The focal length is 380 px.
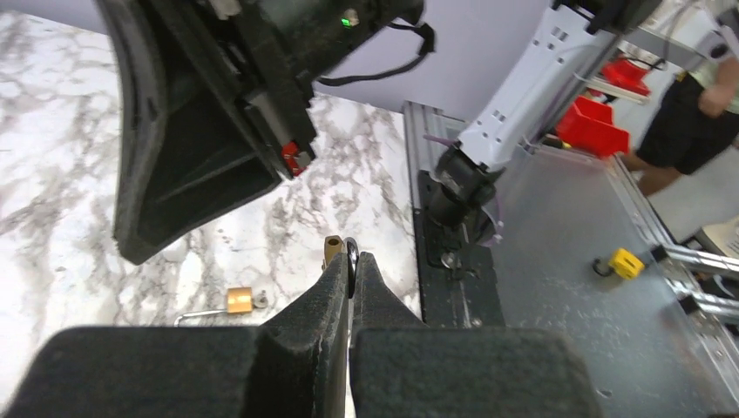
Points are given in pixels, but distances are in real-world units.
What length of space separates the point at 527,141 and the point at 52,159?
84.5cm

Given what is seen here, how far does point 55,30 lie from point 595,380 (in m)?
1.009

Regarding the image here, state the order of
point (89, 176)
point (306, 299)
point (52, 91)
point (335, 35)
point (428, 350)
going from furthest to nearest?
1. point (52, 91)
2. point (89, 176)
3. point (335, 35)
4. point (306, 299)
5. point (428, 350)

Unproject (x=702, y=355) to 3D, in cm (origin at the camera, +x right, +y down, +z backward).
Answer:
(54.0, 23.3, -61.1)

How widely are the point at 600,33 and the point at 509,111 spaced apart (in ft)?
0.384

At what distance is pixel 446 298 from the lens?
1.728ft

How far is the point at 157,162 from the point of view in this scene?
151 millimetres

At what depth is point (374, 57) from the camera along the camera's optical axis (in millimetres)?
730

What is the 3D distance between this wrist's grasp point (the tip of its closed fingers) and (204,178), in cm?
7.7

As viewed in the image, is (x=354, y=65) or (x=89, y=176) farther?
(x=354, y=65)

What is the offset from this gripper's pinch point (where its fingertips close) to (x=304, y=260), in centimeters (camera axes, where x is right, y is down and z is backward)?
(-8.3, 4.4, -34.8)

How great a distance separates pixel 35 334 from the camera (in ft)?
1.169

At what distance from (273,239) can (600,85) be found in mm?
1263

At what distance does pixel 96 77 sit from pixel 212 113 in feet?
1.957

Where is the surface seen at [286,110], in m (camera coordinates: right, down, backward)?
(-0.036, -0.042, -0.155)

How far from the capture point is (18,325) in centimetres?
35.7

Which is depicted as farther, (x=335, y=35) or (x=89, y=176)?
(x=89, y=176)

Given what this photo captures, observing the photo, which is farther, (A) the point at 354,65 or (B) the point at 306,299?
(A) the point at 354,65

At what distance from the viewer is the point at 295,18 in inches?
5.84

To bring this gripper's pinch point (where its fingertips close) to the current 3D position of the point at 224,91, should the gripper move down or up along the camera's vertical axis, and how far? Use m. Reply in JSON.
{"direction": "up", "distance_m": 0.064}

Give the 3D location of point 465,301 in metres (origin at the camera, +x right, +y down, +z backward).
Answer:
(0.131, 0.124, -0.531)

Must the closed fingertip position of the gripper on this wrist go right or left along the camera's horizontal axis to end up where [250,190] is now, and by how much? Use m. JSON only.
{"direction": "left", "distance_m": 0.053}

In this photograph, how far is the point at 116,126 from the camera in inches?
21.26

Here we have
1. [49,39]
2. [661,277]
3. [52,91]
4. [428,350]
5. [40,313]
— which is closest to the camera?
[428,350]

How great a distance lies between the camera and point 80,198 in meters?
0.456

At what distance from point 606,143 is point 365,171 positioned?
2.126 feet

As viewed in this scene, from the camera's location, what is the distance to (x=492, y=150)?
478 mm
